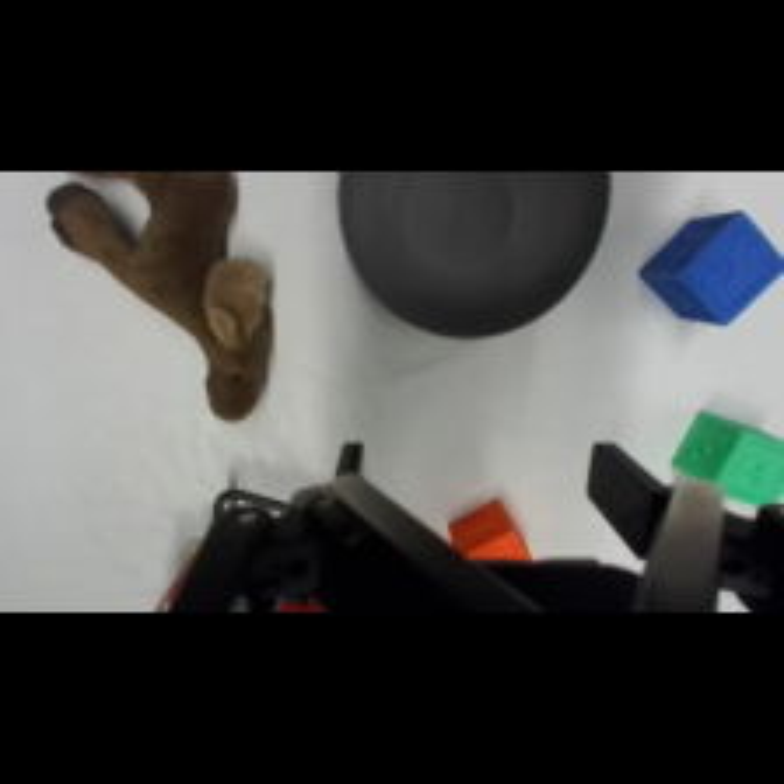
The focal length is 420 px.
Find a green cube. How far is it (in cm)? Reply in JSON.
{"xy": [736, 460], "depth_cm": 33.3}
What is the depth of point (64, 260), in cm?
33.4
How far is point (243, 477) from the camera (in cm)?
38.6
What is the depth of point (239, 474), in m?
0.385
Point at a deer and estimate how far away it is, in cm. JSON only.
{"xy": [190, 267], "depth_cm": 29.4}
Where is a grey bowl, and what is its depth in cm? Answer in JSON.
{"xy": [474, 246], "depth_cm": 33.2}
